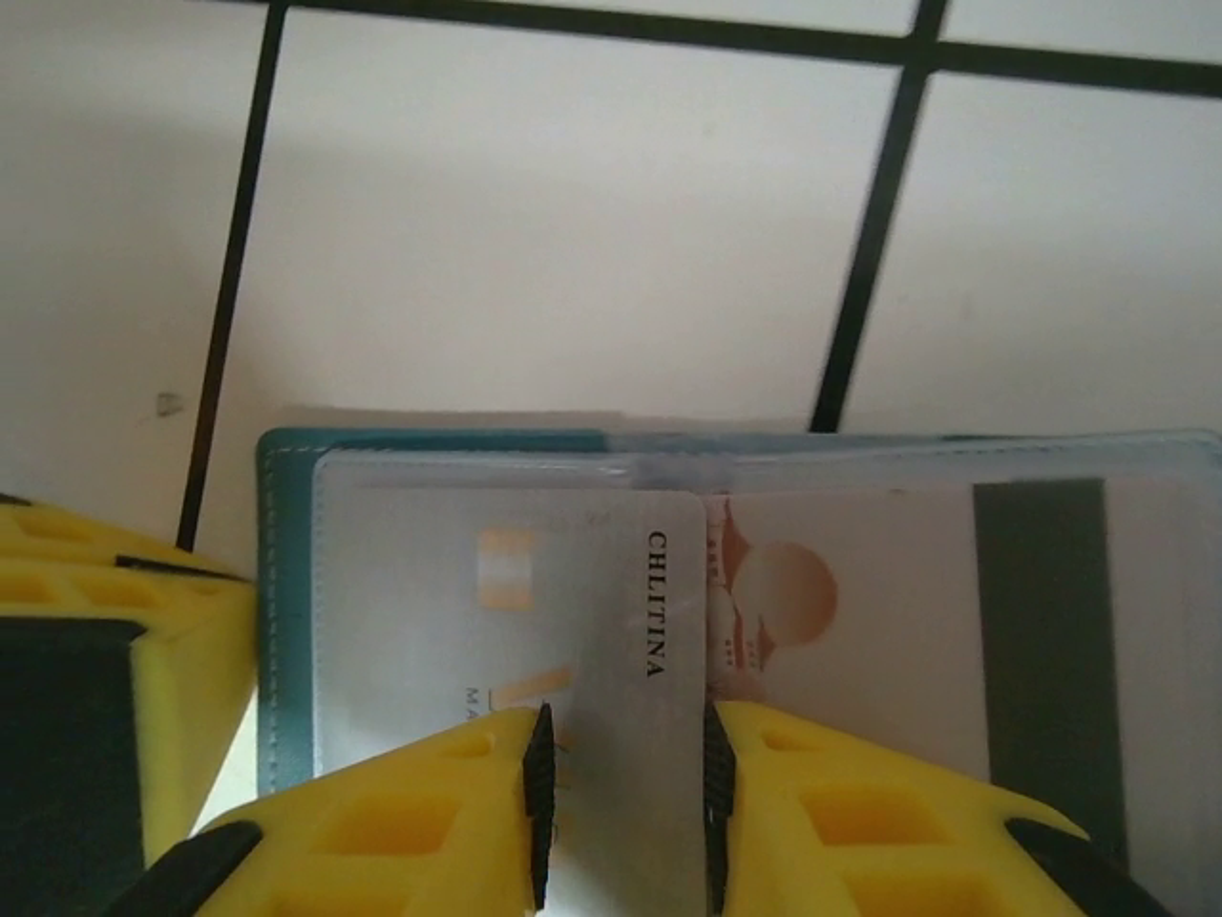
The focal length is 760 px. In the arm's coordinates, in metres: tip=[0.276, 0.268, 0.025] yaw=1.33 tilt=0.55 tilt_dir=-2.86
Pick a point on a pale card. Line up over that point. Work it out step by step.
Pale card: pixel (640, 669)
Where the gripper would land: (640, 728)
Error right in the picture ≈ 0.000 m
Error up in the picture ≈ 0.007 m
Picture right, in the arm's axes = (cos(yaw), sin(yaw)) = (cos(1.33), sin(1.33)) = (0.238, 0.971)
Picture up, in the arm's axes = (-sin(yaw), cos(yaw)) = (-0.971, 0.238)
Move = error right × picture right + error up × picture up = 0.000 × (0.238, 0.971) + 0.007 × (-0.971, 0.238) = (-0.007, 0.002) m
Goal = tip + move = (0.276, 0.268) + (-0.007, 0.002) = (0.269, 0.270) m
Length of the move = √((-0.007)² + 0.002²) = 0.007 m
Lined up to begin with (within 0.02 m)? 0.007 < 0.02, so yes
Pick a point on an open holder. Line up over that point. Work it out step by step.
Open holder: pixel (287, 631)
Where the gripper would land: (640, 728)
Error right in the picture ≈ -0.058 m
Error up in the picture ≈ 0.009 m
Picture right, in the arm's axes = (cos(yaw), sin(yaw)) = (cos(1.33), sin(1.33)) = (0.238, 0.971)
Picture up, in the arm's axes = (-sin(yaw), cos(yaw)) = (-0.971, 0.238)
Move = error right × picture right + error up × picture up = -0.058 × (0.238, 0.971) + 0.009 × (-0.971, 0.238) = (-0.023, -0.054) m
Goal = tip + move = (0.276, 0.268) + (-0.023, -0.054) = (0.253, 0.214) m
Length of the move = √((-0.023)² + (-0.054)²) = 0.059 m
Lined up to begin with (within 0.02 m)? 0.059 ≥ 0.02, so no
